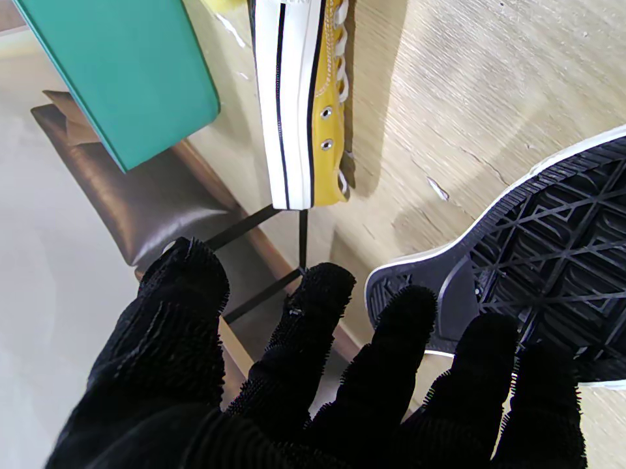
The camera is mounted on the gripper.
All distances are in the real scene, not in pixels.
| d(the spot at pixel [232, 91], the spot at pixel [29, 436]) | 0.489 m |
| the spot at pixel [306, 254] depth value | 0.505 m |
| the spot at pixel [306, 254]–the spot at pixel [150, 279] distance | 0.419 m |
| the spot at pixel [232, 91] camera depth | 0.420 m |
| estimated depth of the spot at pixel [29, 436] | 0.430 m |
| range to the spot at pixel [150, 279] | 0.088 m |
